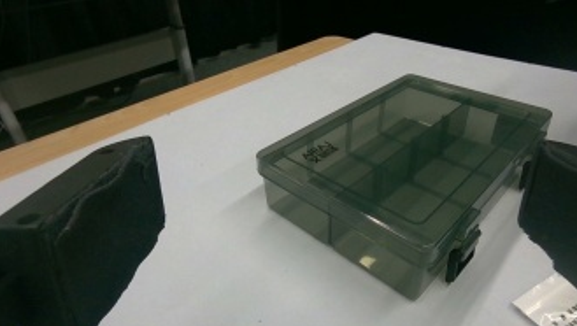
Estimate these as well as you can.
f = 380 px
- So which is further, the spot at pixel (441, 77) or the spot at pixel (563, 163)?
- The spot at pixel (441, 77)
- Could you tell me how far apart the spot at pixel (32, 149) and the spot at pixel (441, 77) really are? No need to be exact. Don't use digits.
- Forty-eight centimetres
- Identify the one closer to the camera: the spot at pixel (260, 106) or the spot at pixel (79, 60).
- The spot at pixel (260, 106)
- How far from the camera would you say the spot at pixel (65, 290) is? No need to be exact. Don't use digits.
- Six centimetres
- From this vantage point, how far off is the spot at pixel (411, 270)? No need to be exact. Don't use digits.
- Twenty centimetres
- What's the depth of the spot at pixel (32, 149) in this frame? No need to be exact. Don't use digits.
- Forty-one centimetres
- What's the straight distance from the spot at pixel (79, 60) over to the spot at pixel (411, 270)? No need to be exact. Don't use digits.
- One hundred seventy-four centimetres
